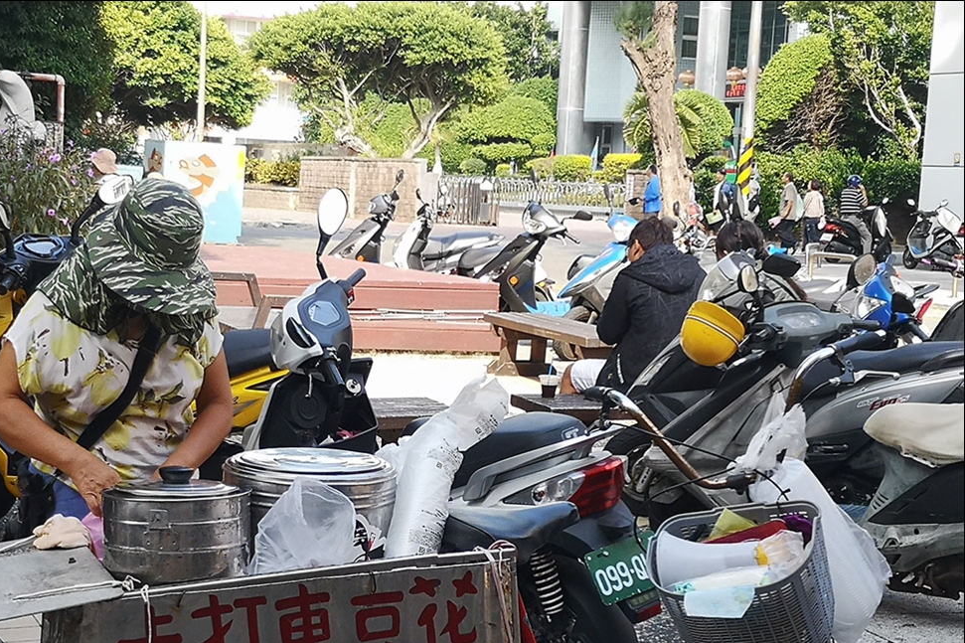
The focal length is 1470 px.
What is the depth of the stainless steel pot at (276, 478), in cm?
325.8
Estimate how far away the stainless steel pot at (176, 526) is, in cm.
284.4
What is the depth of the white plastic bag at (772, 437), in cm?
352.0
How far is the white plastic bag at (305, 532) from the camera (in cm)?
304.1
